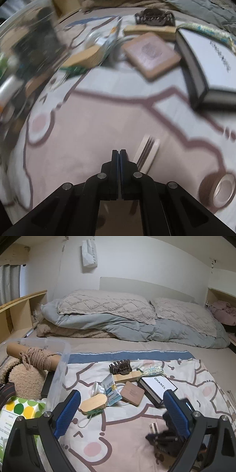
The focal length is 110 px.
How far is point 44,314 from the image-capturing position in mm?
558

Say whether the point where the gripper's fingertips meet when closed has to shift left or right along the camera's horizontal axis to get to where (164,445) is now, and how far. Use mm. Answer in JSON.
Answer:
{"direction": "right", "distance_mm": 98}

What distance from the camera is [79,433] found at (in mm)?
242

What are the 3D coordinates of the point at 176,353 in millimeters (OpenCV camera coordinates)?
(350, -8, 609)

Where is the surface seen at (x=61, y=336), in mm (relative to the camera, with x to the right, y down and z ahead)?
(-387, -122, 693)

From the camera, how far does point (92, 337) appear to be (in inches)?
28.03

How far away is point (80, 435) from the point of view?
0.771ft

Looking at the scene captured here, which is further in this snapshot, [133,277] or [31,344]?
[133,277]

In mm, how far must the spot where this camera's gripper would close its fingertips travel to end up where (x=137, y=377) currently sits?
287

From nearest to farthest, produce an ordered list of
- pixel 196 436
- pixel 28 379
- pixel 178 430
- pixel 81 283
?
pixel 196 436 → pixel 178 430 → pixel 28 379 → pixel 81 283

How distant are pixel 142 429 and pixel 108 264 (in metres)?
1.21

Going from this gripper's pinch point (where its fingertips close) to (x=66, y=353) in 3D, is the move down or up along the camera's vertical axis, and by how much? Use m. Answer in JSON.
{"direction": "up", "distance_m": 0.046}

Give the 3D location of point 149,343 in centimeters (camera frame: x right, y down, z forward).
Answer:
(20.5, -6.9, 71.5)

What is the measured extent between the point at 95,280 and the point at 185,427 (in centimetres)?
116.5

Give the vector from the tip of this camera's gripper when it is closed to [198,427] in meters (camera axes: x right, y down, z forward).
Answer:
(0.051, 0.007, -0.080)

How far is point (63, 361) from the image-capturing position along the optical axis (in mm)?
212

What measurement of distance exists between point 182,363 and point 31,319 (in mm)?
1118

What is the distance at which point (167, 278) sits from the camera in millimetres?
926

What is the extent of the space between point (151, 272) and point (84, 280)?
0.68m

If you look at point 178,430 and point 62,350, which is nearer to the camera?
point 178,430

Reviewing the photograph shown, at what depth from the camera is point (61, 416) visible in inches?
2.77

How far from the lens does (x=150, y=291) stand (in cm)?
100.4

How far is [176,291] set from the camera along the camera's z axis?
3.321 feet

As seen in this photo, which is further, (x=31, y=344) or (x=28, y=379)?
(x=31, y=344)

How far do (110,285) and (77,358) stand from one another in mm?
814

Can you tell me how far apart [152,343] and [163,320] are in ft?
0.68

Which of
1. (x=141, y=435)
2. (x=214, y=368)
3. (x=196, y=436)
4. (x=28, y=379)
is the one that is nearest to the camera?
(x=196, y=436)
